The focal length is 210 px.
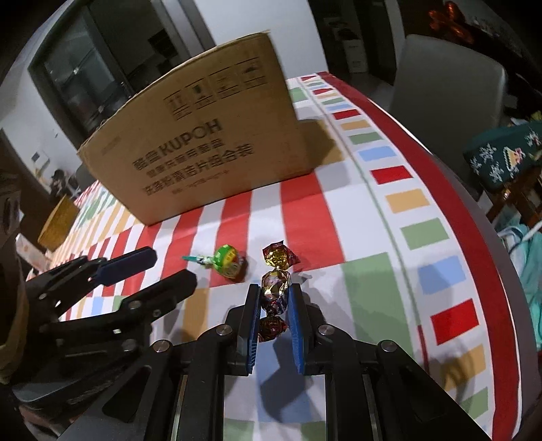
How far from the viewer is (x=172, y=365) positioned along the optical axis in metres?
0.06

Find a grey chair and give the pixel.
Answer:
[447,92]

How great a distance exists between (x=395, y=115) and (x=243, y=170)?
66.6 centimetres

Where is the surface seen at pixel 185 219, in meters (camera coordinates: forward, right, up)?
(0.236, -0.107, 0.017)

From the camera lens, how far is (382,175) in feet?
0.60

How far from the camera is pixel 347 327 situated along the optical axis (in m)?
0.12

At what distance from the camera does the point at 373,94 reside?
1.80 metres

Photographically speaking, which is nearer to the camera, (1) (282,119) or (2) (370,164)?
(1) (282,119)

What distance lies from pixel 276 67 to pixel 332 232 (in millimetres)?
138

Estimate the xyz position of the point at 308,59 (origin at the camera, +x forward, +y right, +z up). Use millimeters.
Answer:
(932, 207, 1056)

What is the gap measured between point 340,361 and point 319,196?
154 mm

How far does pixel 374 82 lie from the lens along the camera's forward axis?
2.03 m

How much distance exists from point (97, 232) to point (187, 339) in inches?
14.51

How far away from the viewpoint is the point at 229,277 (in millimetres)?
172

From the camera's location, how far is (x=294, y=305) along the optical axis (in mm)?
95

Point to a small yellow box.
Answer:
(58, 222)

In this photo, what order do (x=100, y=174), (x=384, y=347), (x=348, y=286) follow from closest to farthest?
1. (x=384, y=347)
2. (x=348, y=286)
3. (x=100, y=174)

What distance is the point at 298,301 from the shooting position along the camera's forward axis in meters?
0.10

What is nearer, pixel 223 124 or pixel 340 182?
pixel 223 124
